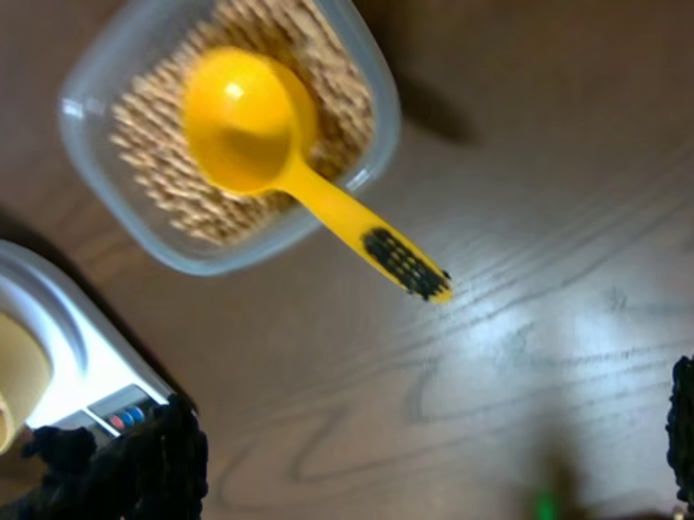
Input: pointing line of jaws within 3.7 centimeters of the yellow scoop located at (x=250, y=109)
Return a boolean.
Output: False
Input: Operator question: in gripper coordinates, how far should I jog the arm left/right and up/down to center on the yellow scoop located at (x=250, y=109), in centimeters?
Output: 8.0 centimeters left, 4.3 centimeters up
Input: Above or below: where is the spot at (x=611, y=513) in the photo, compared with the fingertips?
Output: Below
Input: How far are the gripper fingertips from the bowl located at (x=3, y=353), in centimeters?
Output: 36.0 centimeters
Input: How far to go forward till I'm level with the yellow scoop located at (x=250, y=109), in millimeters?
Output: 157 millimeters
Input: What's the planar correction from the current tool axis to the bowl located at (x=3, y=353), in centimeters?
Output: 28.4 centimeters left, 12.0 centimeters down
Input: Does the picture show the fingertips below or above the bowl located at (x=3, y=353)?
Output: Below
